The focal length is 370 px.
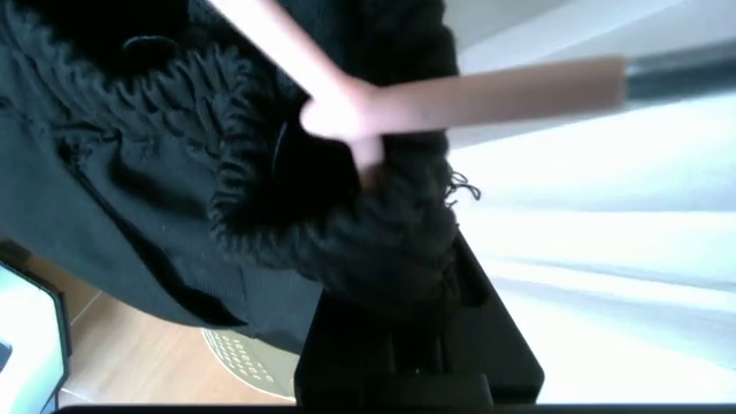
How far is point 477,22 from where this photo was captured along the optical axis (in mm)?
447

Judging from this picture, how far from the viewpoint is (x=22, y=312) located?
0.675 meters

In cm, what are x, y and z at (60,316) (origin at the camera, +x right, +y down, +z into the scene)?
(-59.4, 20.3, 70.7)

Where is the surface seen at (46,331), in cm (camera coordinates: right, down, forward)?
(-60.9, 22.7, 69.3)

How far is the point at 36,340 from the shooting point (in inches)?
26.98

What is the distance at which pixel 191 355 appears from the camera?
3.571 feet

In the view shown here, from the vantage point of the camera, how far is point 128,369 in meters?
0.997

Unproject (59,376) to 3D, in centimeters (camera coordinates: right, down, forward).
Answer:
(-59.3, 31.7, 70.4)

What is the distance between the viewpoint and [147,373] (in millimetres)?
1023

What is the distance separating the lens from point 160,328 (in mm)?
1037

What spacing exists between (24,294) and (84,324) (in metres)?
0.312

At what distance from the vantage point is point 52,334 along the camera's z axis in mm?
699

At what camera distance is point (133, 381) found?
1005 mm
